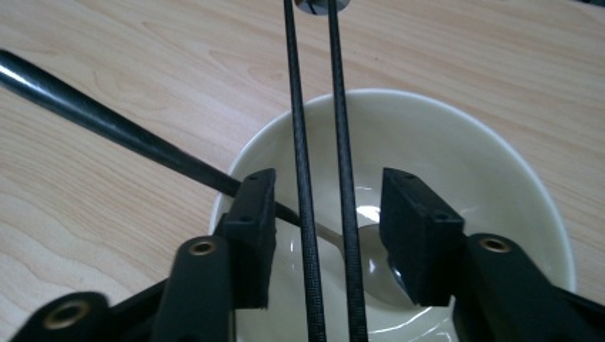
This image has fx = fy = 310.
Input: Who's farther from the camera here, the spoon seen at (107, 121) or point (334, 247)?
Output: Point (334, 247).
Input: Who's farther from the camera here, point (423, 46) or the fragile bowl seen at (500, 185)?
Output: Point (423, 46).
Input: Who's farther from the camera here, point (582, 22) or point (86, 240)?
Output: Point (582, 22).
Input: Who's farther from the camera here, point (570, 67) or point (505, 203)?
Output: Point (570, 67).
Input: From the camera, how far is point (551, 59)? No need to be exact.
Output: 9 inches.
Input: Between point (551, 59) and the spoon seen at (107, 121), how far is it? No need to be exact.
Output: 11 inches.
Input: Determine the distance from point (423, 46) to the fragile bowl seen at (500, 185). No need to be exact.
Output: 6 inches.
